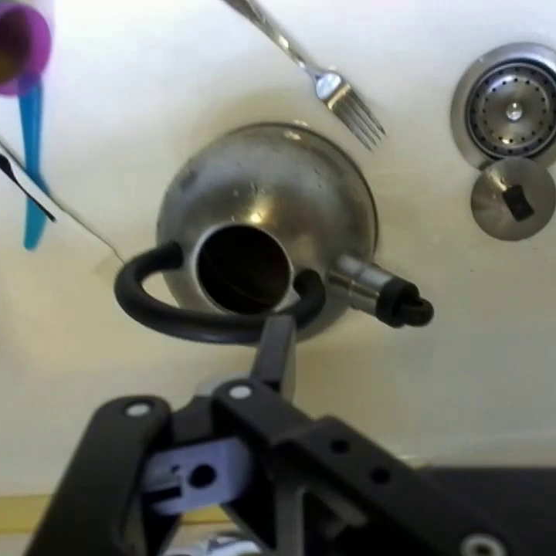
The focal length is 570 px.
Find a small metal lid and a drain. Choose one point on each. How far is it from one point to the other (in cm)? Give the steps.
Small metal lid: pixel (514, 191), depth ≈ 47.7 cm
Drain: pixel (517, 95), depth ≈ 48.6 cm
Difference in the image plane ≈ 8.5 cm
Depth difference = 48.6 - 47.7 = 0.9 cm
Straight-line distance = √(difference in the image plane² + depth difference²) = √(8.5² + 0.9²) = 8.5 cm
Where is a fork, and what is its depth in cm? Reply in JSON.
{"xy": [336, 91], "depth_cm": 49.1}
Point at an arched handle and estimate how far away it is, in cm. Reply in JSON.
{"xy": [188, 325], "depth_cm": 33.5}
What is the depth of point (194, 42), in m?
0.49
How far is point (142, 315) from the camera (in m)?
0.34
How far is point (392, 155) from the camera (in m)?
0.51
